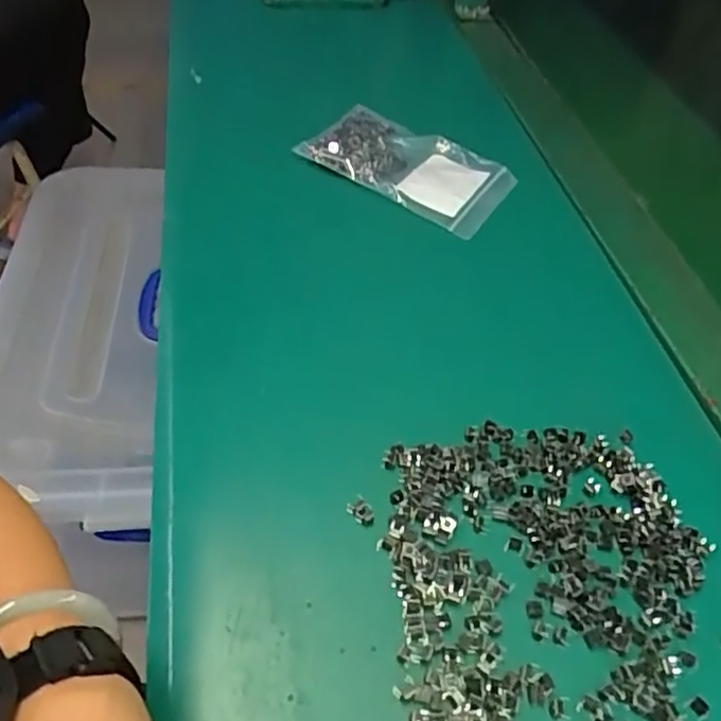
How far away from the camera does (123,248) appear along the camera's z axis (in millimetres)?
987

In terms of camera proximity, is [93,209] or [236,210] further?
[93,209]

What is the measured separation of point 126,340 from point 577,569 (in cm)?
73.5

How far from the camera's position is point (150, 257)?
37.68 inches

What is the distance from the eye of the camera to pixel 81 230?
1050 millimetres

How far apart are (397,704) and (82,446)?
0.607 m

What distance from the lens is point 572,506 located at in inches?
12.92

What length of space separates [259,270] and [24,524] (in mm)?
380

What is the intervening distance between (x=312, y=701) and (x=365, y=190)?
35.5 centimetres

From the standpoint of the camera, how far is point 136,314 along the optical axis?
91.9 cm

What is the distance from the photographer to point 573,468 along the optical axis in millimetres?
345

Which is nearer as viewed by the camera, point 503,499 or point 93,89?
point 503,499

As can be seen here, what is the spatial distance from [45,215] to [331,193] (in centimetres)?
73.8

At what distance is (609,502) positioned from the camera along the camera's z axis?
335 millimetres

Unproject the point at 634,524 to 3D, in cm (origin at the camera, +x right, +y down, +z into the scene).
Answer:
(13.1, 7.9, 32.4)

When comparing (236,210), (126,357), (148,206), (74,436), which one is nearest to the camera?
(236,210)

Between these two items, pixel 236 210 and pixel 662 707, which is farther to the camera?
pixel 236 210

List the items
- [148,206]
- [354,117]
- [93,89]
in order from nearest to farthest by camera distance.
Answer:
[354,117] → [148,206] → [93,89]

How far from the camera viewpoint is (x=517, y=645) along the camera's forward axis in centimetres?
28.1

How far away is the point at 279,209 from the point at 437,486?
0.344 m

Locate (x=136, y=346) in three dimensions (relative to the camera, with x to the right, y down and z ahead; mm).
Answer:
(-294, -19, 884)

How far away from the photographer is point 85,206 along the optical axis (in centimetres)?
105.6

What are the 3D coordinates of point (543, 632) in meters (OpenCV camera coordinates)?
(0.078, 0.115, 0.287)
